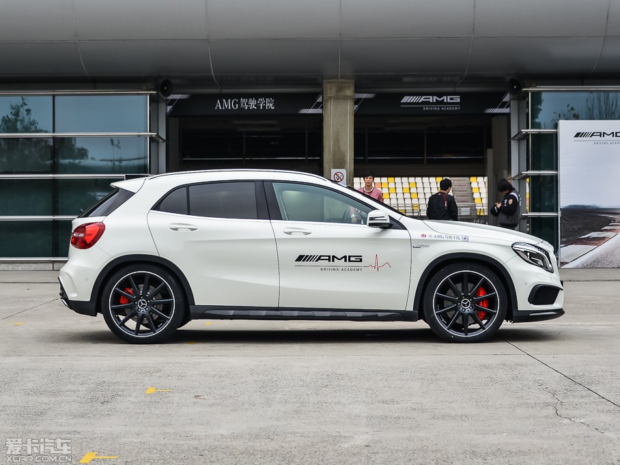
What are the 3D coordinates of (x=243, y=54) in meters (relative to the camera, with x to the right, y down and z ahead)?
(-1.35, -3.60, 17.48)

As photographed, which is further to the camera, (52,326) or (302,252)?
(52,326)

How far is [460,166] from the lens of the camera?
24.3 m

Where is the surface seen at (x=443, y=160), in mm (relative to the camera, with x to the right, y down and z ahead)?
(3784, -2052, 24469)

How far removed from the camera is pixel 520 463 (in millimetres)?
4020

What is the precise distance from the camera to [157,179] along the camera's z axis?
8188 millimetres

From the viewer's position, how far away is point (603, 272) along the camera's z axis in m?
17.0

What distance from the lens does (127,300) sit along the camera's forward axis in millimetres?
7848

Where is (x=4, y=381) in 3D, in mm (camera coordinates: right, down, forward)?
(-2139, 1042, 6043)

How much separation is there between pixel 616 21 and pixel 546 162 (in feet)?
10.2

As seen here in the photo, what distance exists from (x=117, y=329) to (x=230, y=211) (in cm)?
148

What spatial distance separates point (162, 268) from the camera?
7840 millimetres

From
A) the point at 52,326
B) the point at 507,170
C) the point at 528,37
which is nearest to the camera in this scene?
the point at 52,326

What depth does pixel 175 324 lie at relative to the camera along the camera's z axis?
7785 millimetres

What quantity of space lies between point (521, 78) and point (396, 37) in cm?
308

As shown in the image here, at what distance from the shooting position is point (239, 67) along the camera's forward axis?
58.6 ft

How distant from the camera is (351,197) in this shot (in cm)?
798

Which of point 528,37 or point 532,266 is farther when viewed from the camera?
point 528,37

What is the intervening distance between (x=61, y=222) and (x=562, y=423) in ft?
50.7

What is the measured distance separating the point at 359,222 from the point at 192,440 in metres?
3.75

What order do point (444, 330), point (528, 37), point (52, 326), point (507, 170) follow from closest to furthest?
point (444, 330) < point (52, 326) < point (528, 37) < point (507, 170)

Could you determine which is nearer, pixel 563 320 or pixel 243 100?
pixel 563 320

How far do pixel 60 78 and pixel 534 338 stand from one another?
13384mm
